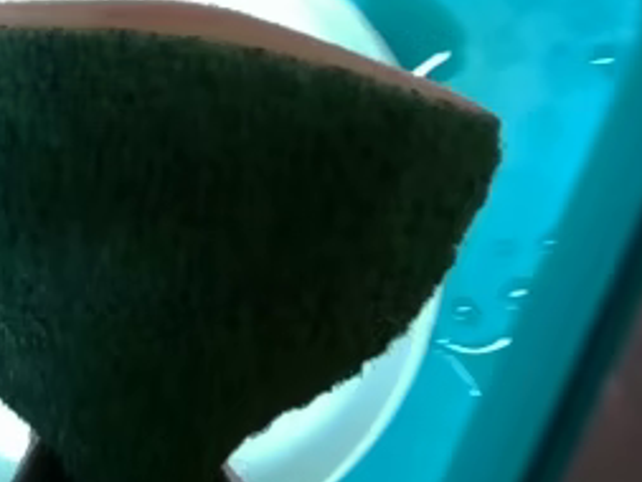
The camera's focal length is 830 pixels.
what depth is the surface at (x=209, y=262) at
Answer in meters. 0.066 m
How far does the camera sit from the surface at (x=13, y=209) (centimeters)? 6.4 cm
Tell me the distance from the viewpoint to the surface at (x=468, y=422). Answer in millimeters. 253 mm
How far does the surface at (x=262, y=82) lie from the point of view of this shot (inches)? 2.5 in
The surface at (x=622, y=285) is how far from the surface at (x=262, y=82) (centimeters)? 20.3 cm
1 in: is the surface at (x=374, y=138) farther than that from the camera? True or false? true
